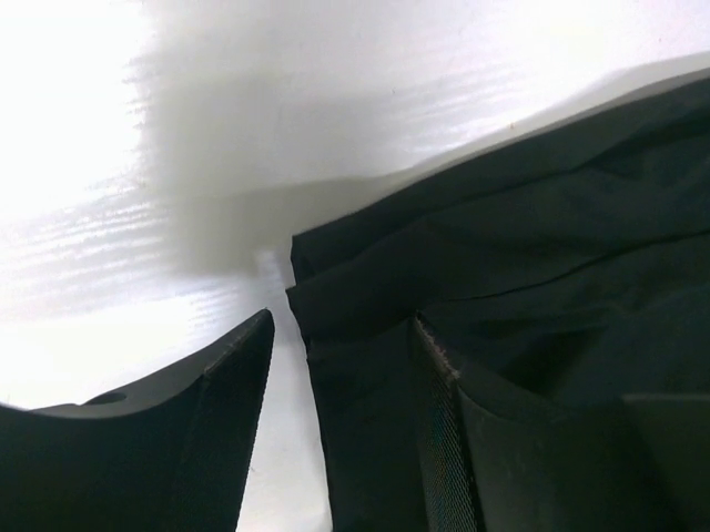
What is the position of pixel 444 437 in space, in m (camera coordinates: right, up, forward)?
(0.017, -0.033, 0.084)

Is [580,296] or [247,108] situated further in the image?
[580,296]

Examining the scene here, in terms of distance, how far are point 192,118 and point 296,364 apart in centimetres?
10.3

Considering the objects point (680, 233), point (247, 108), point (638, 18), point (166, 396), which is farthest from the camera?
point (680, 233)

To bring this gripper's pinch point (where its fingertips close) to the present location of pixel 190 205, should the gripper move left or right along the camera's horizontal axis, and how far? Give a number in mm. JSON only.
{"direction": "left", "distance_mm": 48}

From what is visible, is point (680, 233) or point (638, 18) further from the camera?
point (680, 233)

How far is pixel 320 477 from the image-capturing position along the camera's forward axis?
0.724 ft

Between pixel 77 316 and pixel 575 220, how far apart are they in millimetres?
189

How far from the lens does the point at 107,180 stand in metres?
0.133

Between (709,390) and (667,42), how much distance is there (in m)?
0.182

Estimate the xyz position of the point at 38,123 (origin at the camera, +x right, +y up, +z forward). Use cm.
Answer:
(-9.0, 4.1, 12.2)

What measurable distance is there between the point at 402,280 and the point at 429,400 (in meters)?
0.072

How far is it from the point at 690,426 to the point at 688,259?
207mm

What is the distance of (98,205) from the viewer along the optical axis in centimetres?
13.6

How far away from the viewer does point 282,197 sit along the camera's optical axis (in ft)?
0.496

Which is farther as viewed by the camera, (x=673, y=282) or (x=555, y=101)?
(x=673, y=282)

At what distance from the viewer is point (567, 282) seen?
18.5cm

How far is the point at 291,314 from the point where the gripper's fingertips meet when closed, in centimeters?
2.9

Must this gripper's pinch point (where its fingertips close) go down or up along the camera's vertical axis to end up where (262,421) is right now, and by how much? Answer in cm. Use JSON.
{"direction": "down", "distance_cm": 5.1}

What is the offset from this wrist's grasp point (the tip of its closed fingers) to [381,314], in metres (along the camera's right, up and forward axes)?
(0.016, -0.001, 0.023)

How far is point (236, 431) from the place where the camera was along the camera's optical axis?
10.5cm

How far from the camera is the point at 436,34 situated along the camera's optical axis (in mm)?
142

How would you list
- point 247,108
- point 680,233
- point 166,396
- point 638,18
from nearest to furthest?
point 166,396 < point 247,108 < point 638,18 < point 680,233

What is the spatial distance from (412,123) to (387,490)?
0.586ft

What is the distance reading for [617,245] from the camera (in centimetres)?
18.4

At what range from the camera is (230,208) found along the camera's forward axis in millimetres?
148

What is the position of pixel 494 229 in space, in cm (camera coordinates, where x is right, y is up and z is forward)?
(5.3, 1.5, 16.7)
